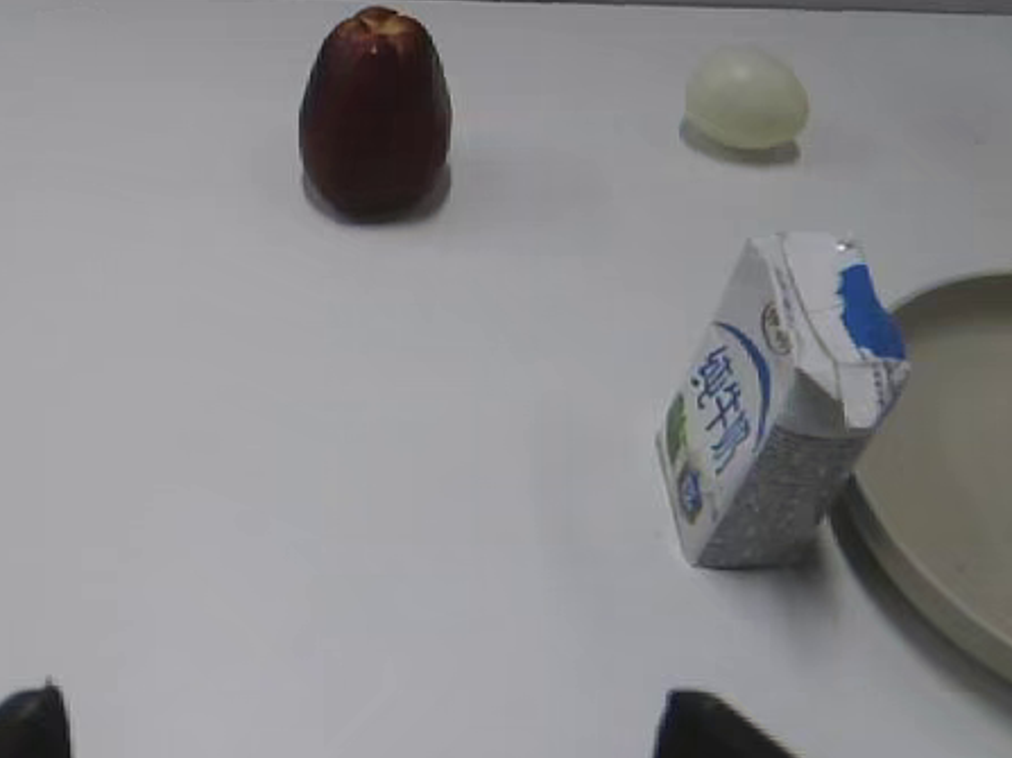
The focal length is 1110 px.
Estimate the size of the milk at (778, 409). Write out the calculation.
Real size ≈ 12.6 cm
Opposite edges: (702, 567), (857, 247)
Size in pixels = sqrt((857 - 702)^2 + (567 - 247)^2) = 356 px
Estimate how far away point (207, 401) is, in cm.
45.7
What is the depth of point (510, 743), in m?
0.371
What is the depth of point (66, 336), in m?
0.474
